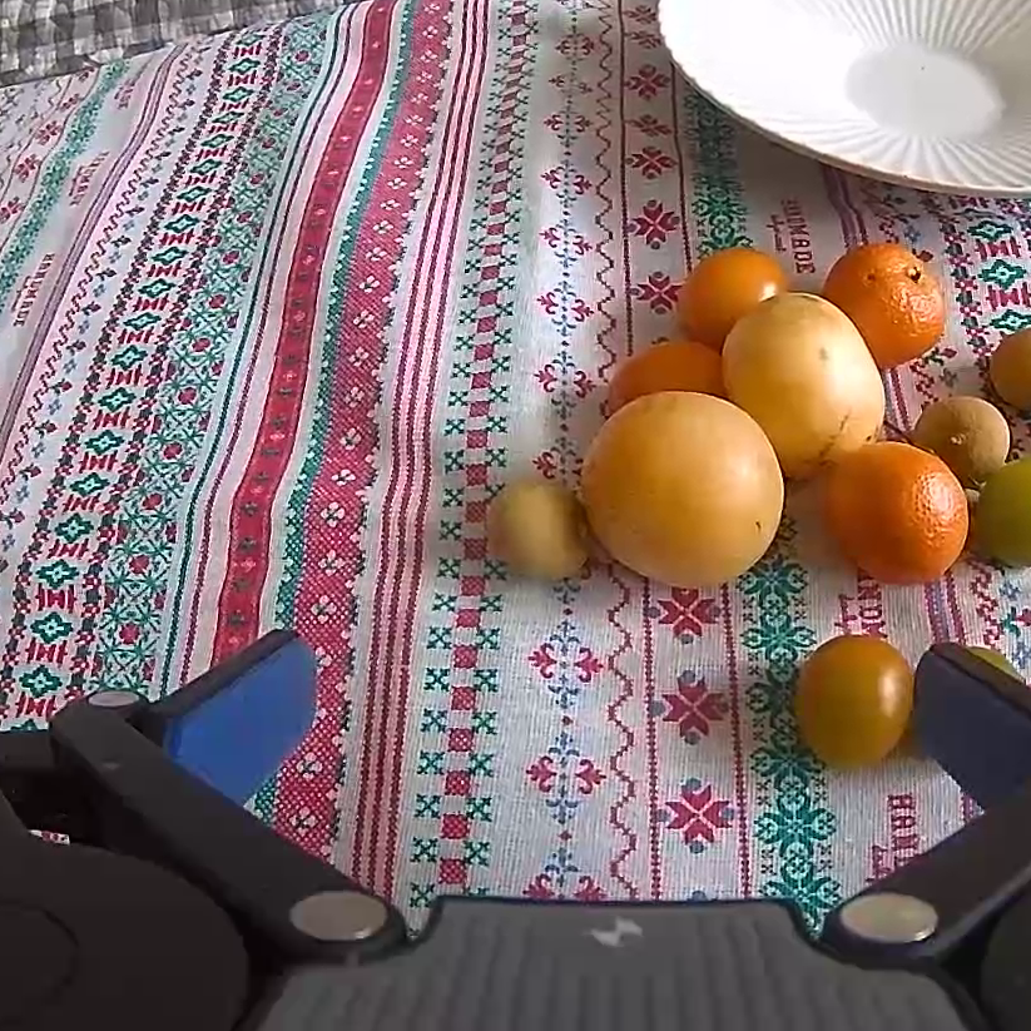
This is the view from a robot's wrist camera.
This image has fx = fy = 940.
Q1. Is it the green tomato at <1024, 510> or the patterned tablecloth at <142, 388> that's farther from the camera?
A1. patterned tablecloth

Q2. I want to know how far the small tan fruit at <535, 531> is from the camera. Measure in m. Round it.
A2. 0.23

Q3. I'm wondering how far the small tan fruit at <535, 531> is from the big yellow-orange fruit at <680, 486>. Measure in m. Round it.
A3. 0.04

